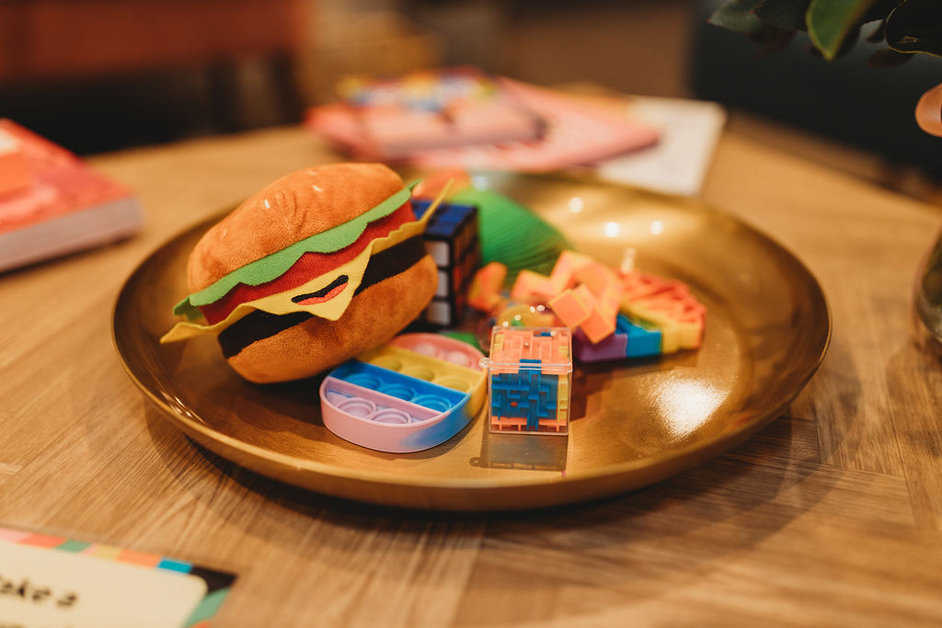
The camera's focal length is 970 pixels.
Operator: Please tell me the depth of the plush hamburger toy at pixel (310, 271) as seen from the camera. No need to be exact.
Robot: Somewhere near 424 millimetres.
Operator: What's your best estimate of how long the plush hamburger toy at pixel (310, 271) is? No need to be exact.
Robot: Around 136 millimetres, longest side.
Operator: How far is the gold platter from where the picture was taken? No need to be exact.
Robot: About 447 millimetres.
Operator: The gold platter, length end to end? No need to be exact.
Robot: 308 millimetres, roughly.
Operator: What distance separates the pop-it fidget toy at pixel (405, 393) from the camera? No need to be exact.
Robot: Somewhere near 431 millimetres.
